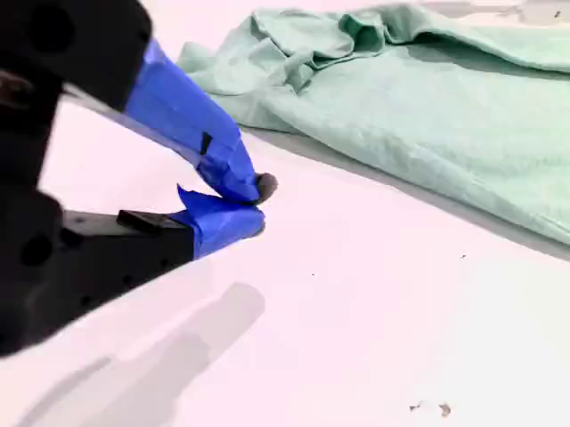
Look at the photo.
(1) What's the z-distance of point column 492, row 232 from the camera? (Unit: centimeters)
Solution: 14.4 cm
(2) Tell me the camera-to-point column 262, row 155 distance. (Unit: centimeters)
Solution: 19.3 cm
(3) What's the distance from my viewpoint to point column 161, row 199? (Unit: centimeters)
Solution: 17.3 cm
